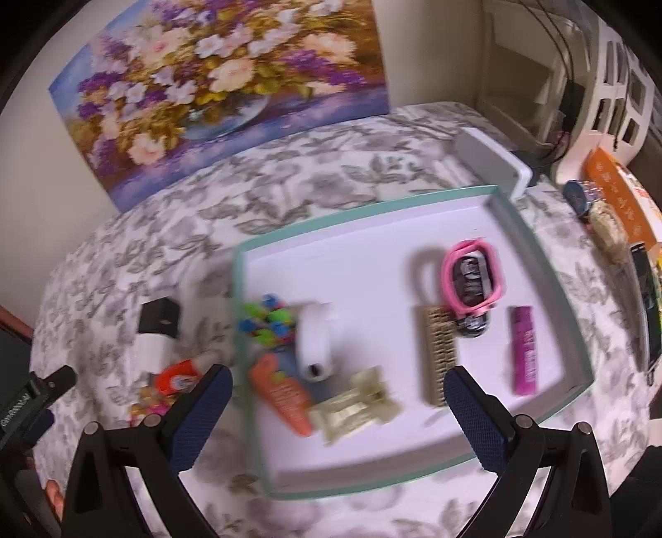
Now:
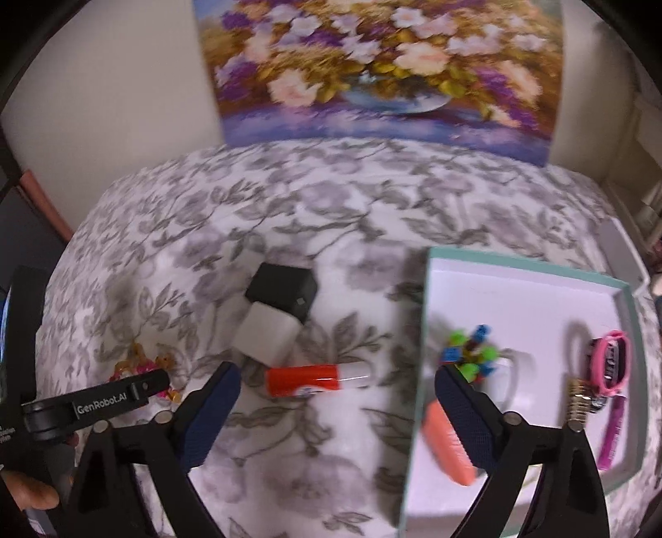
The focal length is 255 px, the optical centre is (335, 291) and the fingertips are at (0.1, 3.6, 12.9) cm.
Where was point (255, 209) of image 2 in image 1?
[138, 263]
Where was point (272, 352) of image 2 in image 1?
[158, 365]
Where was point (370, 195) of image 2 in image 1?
[209, 217]
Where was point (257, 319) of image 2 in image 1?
[145, 345]
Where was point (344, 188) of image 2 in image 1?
[190, 220]
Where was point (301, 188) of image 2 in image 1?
[165, 233]
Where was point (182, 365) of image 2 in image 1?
[122, 396]
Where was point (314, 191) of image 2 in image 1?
[171, 232]
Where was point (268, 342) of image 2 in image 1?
[155, 359]
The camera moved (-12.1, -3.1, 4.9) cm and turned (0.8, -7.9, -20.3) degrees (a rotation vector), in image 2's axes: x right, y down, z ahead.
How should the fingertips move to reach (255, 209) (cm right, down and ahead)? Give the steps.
Match in image 1: (138, 263)
Lens distortion: too large to triangulate
Estimated depth: about 27.6 cm
Right of the camera: about -9.4 cm
Down from the camera: about -9.5 cm
From the fingertips = (right, down, depth) - fingertips = (-9.4, -9.5, 27.6) - (0.1, 3.6, 12.9) = (-9.5, -13.1, 14.7) cm
Between the fingers? no
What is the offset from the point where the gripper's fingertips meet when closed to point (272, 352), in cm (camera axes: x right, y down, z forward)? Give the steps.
Match in image 1: (158, 365)
Lens distortion: too large to triangulate
Estimated depth: about 17.7 cm
Right of the camera: about -4.6 cm
Down from the camera: about 4.4 cm
From the fingertips = (right, down, depth) - fingertips = (-4.6, 4.4, 17.7) - (0.1, 3.6, 12.9) = (-4.7, 0.8, 4.8) cm
Between the fingers? no
